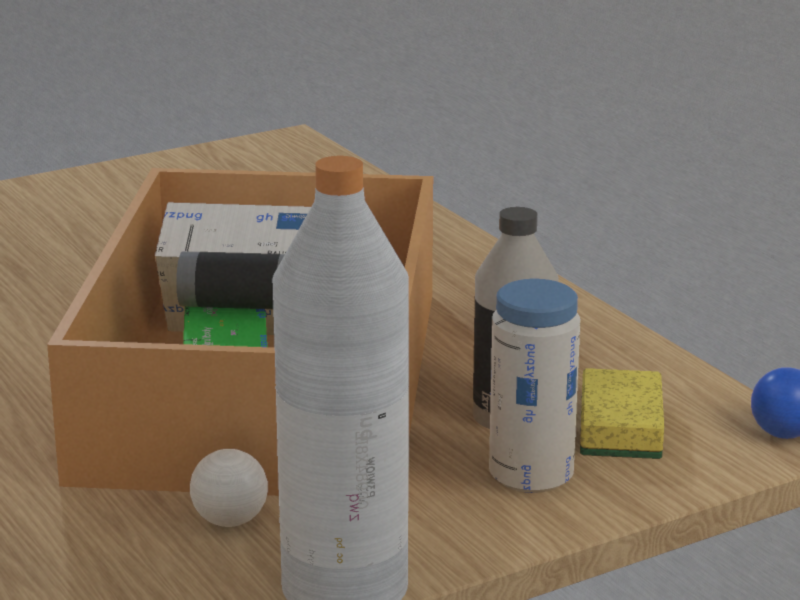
- How far are the point at 159,206 and the ball at 778,402 from each other? Reply in plain English.
- 0.60 m
- Camera distance of the jar at 534,385? Reply in plain English.
- Approximately 1.38 m.
- Can you measure the jar at 534,385 to the point at 79,468? Reply in plain English.
- I get 0.35 m.
- please estimate depth for the ball at 778,402
Reply in plain English.
- The ball at 778,402 sits about 1.47 m away.
- Checking: how far is the bottle at 342,399 from my camera right now? Reply in plain English.
- That's 1.20 m.
